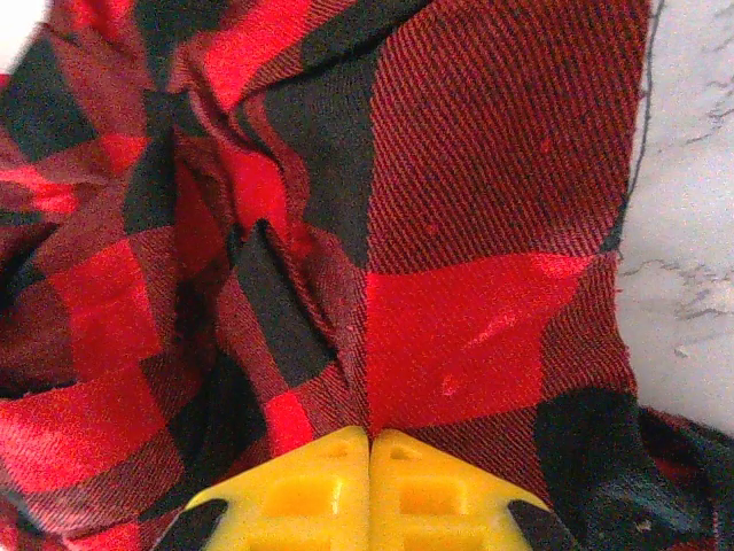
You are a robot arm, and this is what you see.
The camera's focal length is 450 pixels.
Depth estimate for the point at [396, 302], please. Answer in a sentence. The point at [396, 302] has a depth from the camera of 4.0 in.
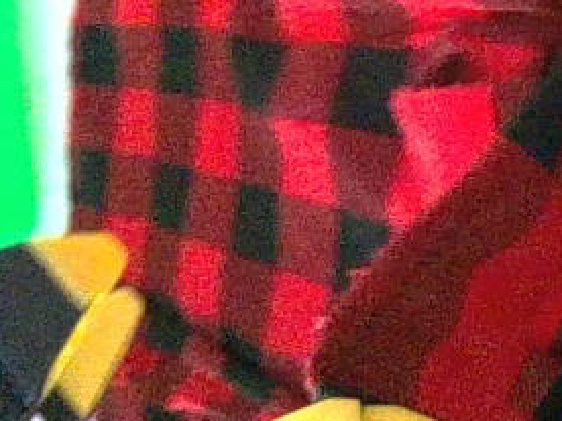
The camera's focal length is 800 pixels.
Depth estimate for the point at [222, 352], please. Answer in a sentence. The point at [222, 352] has a depth from the camera of 17.4 in.
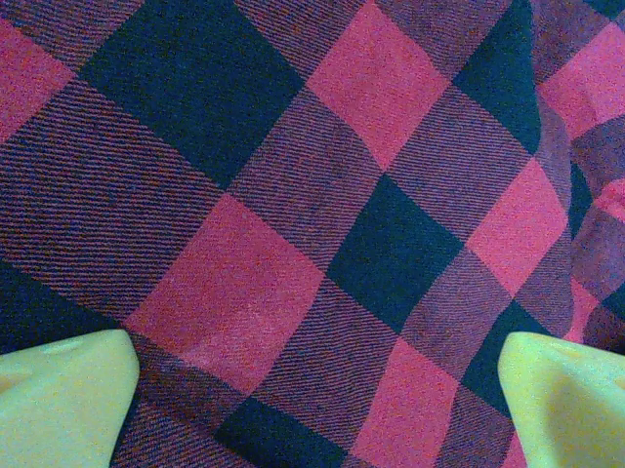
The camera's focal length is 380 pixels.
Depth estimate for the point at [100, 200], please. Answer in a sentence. The point at [100, 200] has a depth from the camera of 3.4 in.
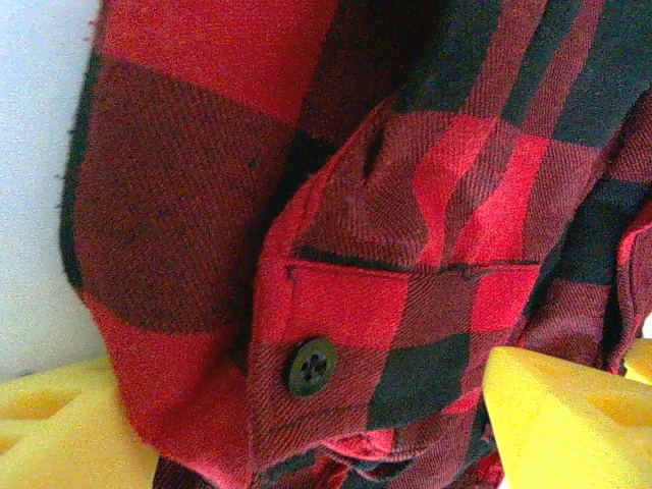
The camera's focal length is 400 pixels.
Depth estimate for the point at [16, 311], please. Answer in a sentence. The point at [16, 311] has a depth from the camera of 2.8 in.
